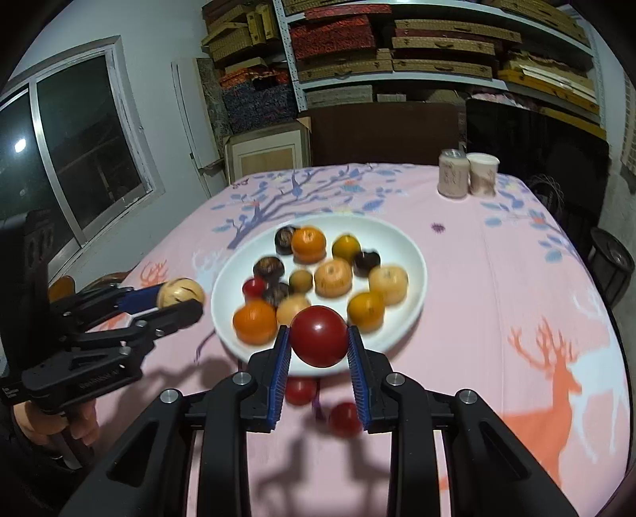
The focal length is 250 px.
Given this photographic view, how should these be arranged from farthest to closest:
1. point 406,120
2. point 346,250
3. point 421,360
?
point 406,120
point 346,250
point 421,360

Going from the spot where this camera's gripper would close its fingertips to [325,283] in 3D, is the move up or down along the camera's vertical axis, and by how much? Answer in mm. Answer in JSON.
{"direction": "up", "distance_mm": 23}

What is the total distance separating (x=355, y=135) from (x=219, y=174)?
100.1cm

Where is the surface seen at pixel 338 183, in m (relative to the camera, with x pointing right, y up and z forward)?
(0.045, 0.207, 0.556)

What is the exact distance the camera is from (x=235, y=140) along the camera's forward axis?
1.43 m

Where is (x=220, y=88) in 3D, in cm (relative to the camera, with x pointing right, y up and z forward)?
(-72.2, 132.5, 130.6)

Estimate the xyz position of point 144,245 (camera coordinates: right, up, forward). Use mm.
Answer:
(-1023, 147, 1155)

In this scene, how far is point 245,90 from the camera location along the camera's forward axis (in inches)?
50.59

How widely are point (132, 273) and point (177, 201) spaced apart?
3.644 ft

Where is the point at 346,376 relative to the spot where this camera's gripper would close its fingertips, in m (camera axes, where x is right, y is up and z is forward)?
(0.024, -0.062, 0.085)

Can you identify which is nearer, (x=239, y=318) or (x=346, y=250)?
(x=239, y=318)

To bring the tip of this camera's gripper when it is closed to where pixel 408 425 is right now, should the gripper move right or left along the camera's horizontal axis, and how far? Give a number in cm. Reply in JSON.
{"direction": "right", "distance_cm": 2.3}

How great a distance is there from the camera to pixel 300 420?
0.19 m

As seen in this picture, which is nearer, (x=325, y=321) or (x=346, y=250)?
(x=325, y=321)

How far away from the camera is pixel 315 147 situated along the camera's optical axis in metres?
1.32

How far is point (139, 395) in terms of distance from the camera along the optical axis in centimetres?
21.2

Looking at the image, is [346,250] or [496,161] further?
[496,161]

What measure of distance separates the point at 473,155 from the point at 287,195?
1.417ft

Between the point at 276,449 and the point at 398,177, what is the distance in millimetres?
566

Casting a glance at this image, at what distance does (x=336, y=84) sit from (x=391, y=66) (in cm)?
33.2

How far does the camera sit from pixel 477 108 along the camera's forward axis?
78.4cm

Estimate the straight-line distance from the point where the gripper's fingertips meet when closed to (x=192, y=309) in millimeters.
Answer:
94

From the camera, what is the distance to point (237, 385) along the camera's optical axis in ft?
0.23

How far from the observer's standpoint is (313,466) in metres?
0.15

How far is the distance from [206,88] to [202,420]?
6.216 ft

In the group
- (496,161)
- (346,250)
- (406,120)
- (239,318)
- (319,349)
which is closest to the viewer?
(319,349)

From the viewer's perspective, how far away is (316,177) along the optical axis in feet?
2.01
